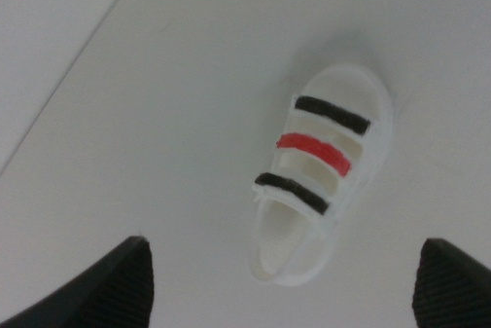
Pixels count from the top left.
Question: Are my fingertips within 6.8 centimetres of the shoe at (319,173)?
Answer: no

